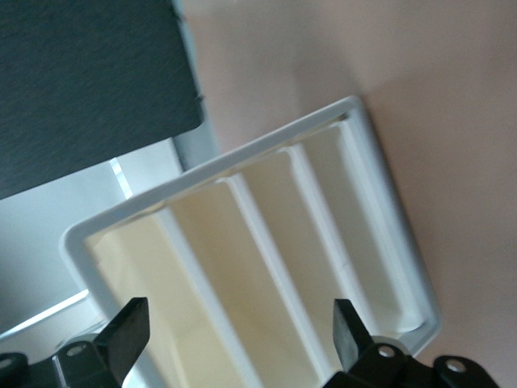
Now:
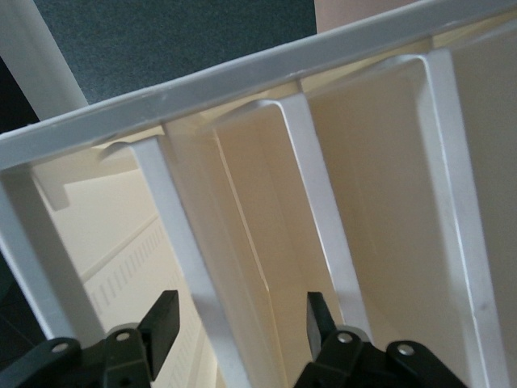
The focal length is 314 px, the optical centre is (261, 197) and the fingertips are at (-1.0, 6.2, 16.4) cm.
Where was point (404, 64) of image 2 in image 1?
[280, 152]
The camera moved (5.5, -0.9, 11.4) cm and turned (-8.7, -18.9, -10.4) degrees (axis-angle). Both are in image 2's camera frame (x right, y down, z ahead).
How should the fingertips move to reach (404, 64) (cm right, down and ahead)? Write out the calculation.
In image 1: (280, 152)
Lens distortion: small
Corrected for the turn = (280, 152) rotated by (8.7, 18.9, 10.4) degrees = (406, 111)
Disparity in y = 111 - 64 = 47 px
Pixels from centre = 111 - 197 = -86 px
Depth = (focal length × move down - pixels from centre × move ahead) / disparity = (314 × (-0.9) - (-86) × 11.4) / 47 = (-282.6 - (-980.4)) / 47 = 697.8 / 47 = 14.8 cm
Right of the camera = (x - centre x) × depth / focal length = (404 - 261) × 14.8 / 314 = 6.7 cm
Down from the camera = (y - centre y) × depth / focal length = (64 - 197) × 14.8 / 314 = -6.3 cm
From the fingertips = (right, down, depth) - fingertips = (6.7, -6.3, 14.8) - (-1.0, 6.2, 16.4) = (7.7, -12.5, -1.6) cm
Is that point where the fingertips would close? no
